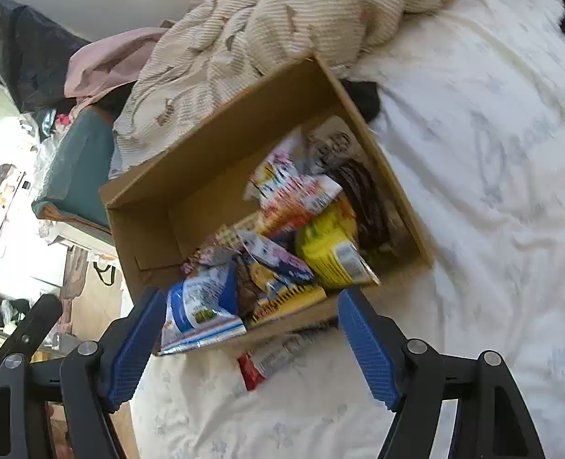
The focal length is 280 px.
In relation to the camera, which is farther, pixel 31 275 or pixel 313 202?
pixel 31 275

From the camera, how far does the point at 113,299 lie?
4.660 feet

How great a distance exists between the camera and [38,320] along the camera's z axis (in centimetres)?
11.7

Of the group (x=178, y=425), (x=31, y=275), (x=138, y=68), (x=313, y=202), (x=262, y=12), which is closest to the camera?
(x=313, y=202)

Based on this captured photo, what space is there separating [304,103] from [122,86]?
82.4cm

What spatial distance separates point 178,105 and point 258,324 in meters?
0.537

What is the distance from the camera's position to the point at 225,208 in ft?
1.097

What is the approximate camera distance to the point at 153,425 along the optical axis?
0.319 m

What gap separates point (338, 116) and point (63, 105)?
101.6cm

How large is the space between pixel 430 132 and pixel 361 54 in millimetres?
200

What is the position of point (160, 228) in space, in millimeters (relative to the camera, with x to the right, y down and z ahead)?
(-159, 0, 347)

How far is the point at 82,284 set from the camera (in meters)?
1.811

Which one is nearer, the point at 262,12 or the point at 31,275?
the point at 262,12

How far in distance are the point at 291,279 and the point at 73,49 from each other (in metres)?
1.123

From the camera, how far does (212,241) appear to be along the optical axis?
12.39 inches

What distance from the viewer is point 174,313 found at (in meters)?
0.255

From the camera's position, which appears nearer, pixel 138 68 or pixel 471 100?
pixel 471 100

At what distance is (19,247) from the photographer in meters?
1.752

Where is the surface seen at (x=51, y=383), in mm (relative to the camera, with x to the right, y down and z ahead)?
(-68, 49, 56)

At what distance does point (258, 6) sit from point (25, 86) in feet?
3.150

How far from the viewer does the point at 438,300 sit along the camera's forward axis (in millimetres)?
217

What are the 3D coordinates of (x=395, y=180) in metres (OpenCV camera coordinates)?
(0.073, -0.031, 0.172)

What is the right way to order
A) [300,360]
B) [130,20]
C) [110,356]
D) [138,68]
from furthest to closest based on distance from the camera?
[130,20], [138,68], [300,360], [110,356]
